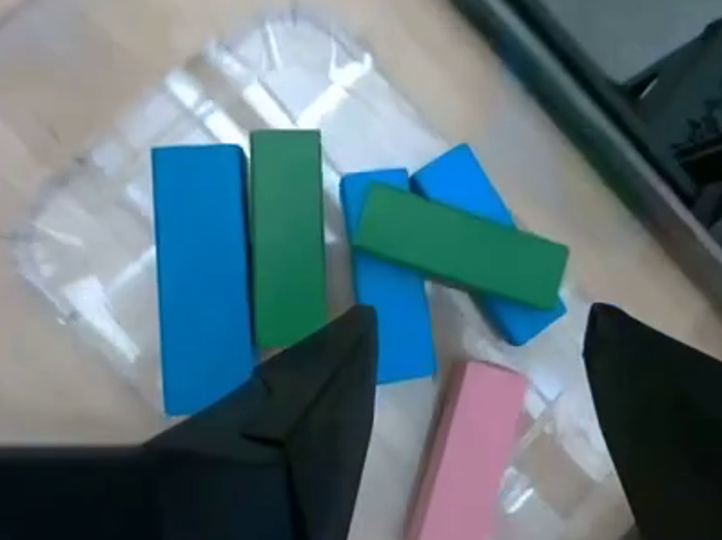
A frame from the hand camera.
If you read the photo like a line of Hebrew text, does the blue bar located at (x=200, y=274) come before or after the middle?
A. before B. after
B. after

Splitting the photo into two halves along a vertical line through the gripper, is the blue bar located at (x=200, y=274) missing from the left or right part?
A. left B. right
B. right

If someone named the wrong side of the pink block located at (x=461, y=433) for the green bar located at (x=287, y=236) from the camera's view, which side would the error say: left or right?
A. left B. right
B. right

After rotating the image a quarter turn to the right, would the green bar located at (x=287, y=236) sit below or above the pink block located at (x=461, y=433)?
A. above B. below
A. above

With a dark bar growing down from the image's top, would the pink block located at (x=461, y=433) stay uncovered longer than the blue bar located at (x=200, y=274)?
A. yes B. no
A. yes

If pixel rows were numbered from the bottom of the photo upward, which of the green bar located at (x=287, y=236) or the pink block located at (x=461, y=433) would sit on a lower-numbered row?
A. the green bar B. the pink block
B. the pink block

